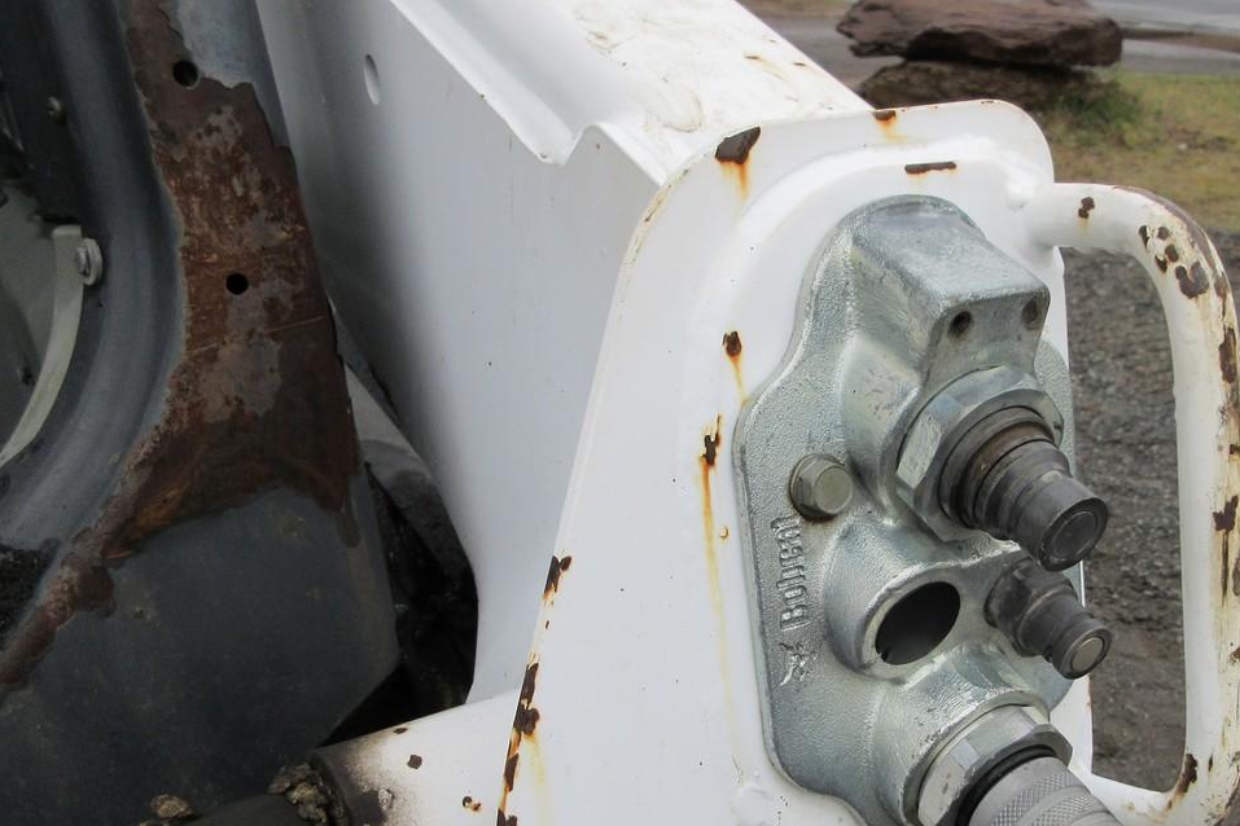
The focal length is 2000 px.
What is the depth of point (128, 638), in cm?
74.2
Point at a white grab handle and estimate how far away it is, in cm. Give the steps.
Pixel: (1200, 496)
Endpoints: (1149, 194), (1217, 820)
Apparent size = √((1217 - 1149)² + (820 - 194)²) = 630 px
Actual size ≈ 21.1 cm
Distance = focal length × actual size / apparent size = 2000 × 21.1 / 630 = 67.0 cm
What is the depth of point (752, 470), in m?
0.625
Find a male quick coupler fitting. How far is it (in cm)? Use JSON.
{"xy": [1025, 813], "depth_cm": 62.3}
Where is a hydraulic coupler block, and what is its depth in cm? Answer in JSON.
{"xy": [932, 556], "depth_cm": 63.4}
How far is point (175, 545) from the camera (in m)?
0.751
